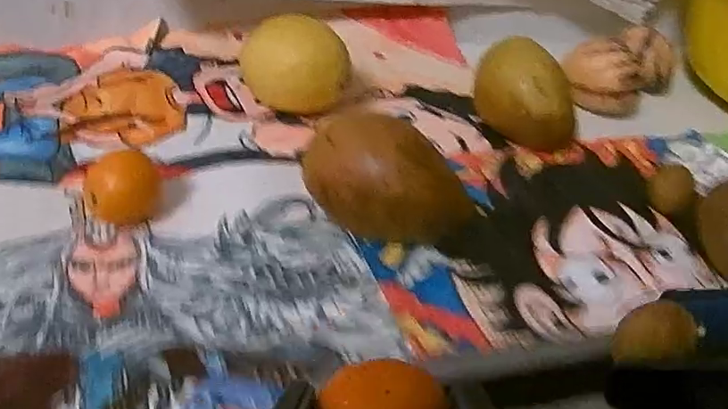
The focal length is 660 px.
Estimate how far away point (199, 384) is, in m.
0.212
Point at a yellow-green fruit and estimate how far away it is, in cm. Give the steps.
Location: (524, 90)
Opposite edges: (483, 54), (571, 142)
Size in pixels = √((571 − 483)² + (142 − 54)²) = 124 px
Physical size ≈ 7.0 cm
Distance from the camera = focal length × physical size / size in pixels = 660 × 7.0 / 124 = 37.3 cm
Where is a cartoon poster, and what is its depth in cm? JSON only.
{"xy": [20, 298], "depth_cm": 22.6}
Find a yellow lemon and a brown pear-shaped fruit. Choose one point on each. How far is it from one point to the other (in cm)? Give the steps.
Yellow lemon: pixel (296, 63), depth ≈ 34.1 cm
Brown pear-shaped fruit: pixel (385, 177), depth ≈ 26.3 cm
Offset across the image ≈ 8.3 cm
Depth offset = 34.1 − 26.3 = 7.8 cm
Distance = √(offset across the image² + depth offset²) = √(8.3² + 7.8²) = 11.4 cm
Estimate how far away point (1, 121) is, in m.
0.313
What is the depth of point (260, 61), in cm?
34.2
